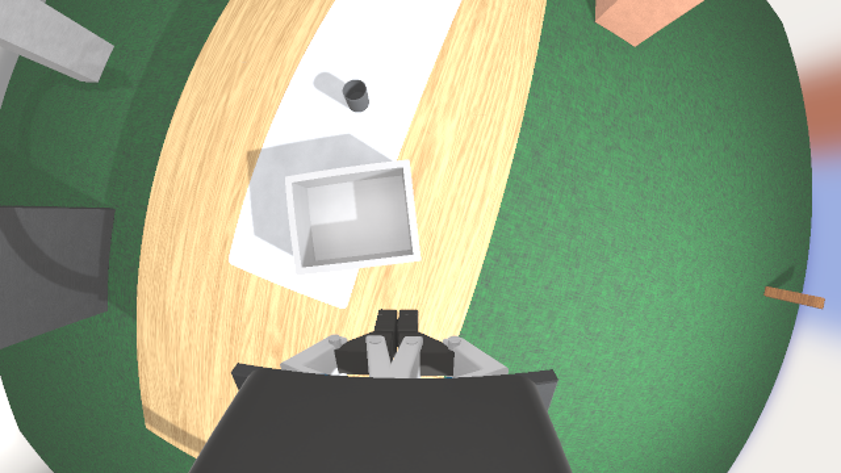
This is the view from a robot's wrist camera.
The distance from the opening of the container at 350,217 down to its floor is 6.6 centimetres.
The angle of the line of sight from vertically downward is 5°.
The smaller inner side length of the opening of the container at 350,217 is 10.4 centimetres.
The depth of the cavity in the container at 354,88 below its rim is 4.0 centimetres.
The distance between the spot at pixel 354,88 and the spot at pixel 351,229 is 20.2 centimetres.
